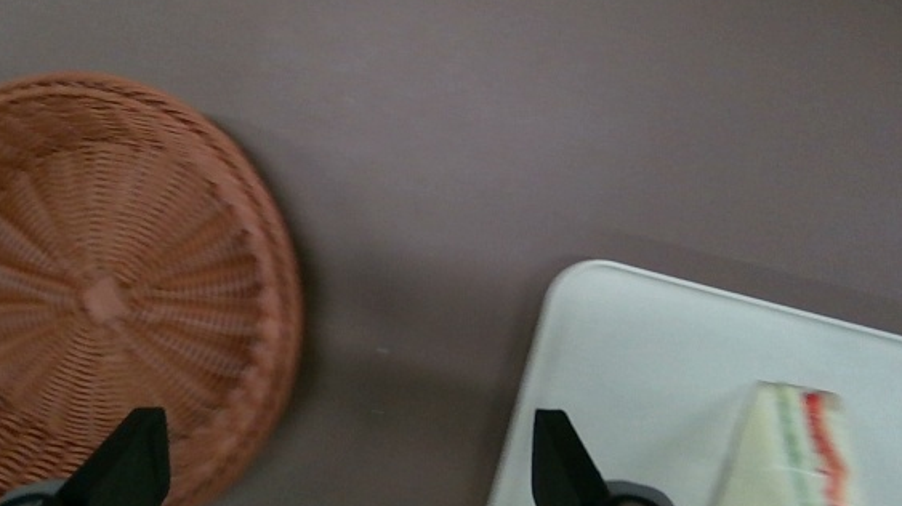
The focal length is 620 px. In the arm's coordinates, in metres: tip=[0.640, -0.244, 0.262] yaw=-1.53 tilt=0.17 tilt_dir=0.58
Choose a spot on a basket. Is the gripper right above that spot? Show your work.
Basket: at (103, 298)
Where the gripper would land: (415, 287)
Offset right in the picture ≈ -0.211 m
Offset up in the picture ≈ -0.005 m
Picture right, in the arm's axes = (cos(yaw), sin(yaw)) = (cos(-1.53), sin(-1.53)) = (0.041, -0.999)
Picture up, in the arm's axes = (-sin(yaw), cos(yaw)) = (0.999, 0.041)
Move = offset right * picture right + offset up * picture up = -0.211 * (0.041, -0.999) + (-0.005) * (0.999, 0.041) = (-0.014, 0.211) m
New position = tip + move = (0.640, -0.244) + (-0.014, 0.211) = (0.626, -0.033) m
Length of the move = sqrt((-0.014)^2 + 0.211^2) = 0.211 m
Lined up (within 0.02 m)? 0.211 >= 0.02, so no
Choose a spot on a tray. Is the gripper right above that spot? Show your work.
Tray: at (640, 388)
Where the gripper would land: (415, 287)
Offset right in the picture ≈ 0.147 m
Offset up in the picture ≈ -0.066 m
Picture right, in the arm's axes = (cos(yaw), sin(yaw)) = (cos(-1.53), sin(-1.53)) = (0.041, -0.999)
Picture up, in the arm's axes = (-sin(yaw), cos(yaw)) = (0.999, 0.041)
Move = offset right * picture right + offset up * picture up = 0.147 * (0.041, -0.999) + (-0.066) * (0.999, 0.041) = (-0.060, -0.150) m
New position = tip + move = (0.640, -0.244) + (-0.060, -0.150) = (0.580, -0.394) m
Length of the move = sqrt((-0.060)^2 + (-0.150)^2) = 0.162 m
Lined up (within 0.02 m)? 0.162 >= 0.02, so no
